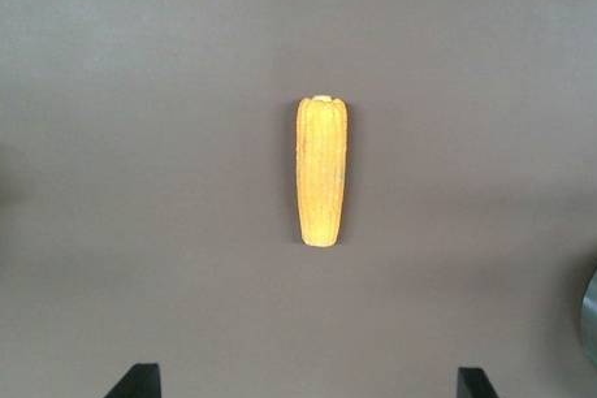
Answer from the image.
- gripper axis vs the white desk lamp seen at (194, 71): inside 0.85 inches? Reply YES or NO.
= can't see any white desk lamp
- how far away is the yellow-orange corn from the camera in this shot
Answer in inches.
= 19.8
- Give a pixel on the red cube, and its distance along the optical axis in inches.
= red cube not visible
